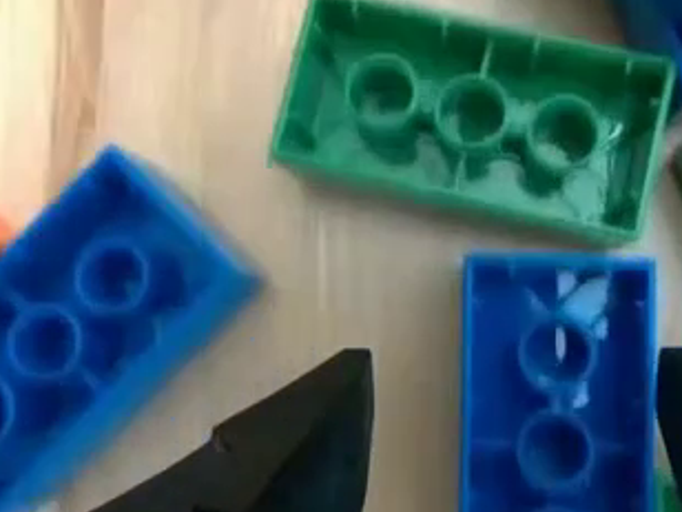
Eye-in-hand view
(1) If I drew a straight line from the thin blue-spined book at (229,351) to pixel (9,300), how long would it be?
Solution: I don't see any thin blue-spined book in this image.
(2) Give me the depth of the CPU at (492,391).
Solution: I don't see a CPU.
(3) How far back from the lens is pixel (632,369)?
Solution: 4.4 inches.
